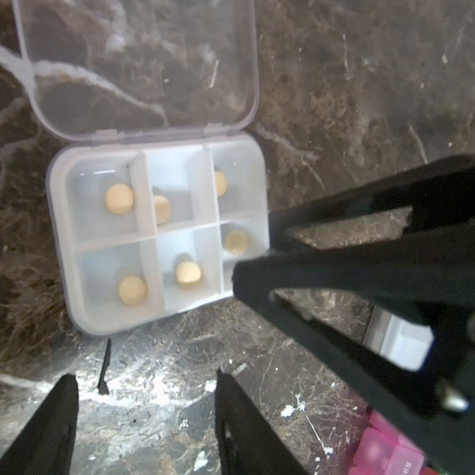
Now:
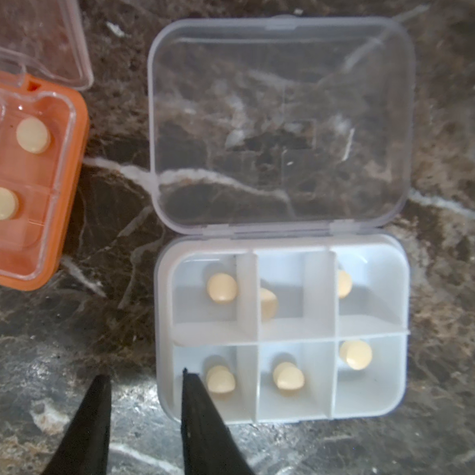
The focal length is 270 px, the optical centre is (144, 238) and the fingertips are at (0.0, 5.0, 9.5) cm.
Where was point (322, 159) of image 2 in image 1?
[193, 83]
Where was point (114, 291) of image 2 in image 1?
out of view
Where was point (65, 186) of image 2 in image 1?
out of view
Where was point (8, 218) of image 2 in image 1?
out of view
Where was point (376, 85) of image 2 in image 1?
[235, 26]
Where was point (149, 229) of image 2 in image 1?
[22, 124]
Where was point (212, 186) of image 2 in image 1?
[92, 88]
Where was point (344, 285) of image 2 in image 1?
[220, 185]
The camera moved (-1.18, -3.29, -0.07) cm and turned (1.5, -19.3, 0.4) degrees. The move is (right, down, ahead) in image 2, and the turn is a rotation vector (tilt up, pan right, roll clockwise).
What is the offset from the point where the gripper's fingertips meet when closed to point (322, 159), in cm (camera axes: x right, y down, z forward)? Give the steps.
In image 1: (193, 83)
Lens distortion: small
Without the rotation = (193, 83) rotated by (-1.5, 19.3, -0.4) degrees = (294, 72)
Shift in y = 72 - 159 = -87 px
Pixels from centre = 72 - 238 = -166 px
Depth = (focal length * move down - pixels from centre * move ahead) / shift = (270 * (-3.29) - (-166) * (-0.07)) / (-87) = (-888.3 - 11.62) / (-87) = -899.92 / (-87) = 10.3 cm
Right of the camera ≈ 6.8 cm
Down from the camera ≈ -2.8 cm
From the fingertips = (right, down, depth) - fingertips = (6.8, -2.8, 10.3) - (0.0, 5.0, 9.5) = (6.8, -7.8, 0.8) cm
Is that point where the fingertips would close? no
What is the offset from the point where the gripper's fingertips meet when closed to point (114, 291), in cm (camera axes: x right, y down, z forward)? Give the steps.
In image 1: out of view, so can't triangulate
Depth by eye ≈ 11.2 cm
Right of the camera = (x - centre x) * depth / focal length = (114 - 144) * 11.2 / 270 = -1.2 cm
Down from the camera = (y - centre y) * depth / focal length = (291 - 238) * 11.2 / 270 = 2.2 cm
From the fingertips = (right, down, depth) - fingertips = (-1.2, 2.2, 11.2) - (0.0, 5.0, 9.5) = (-1.2, -2.8, 1.7) cm
Is that point where the fingertips would close? no
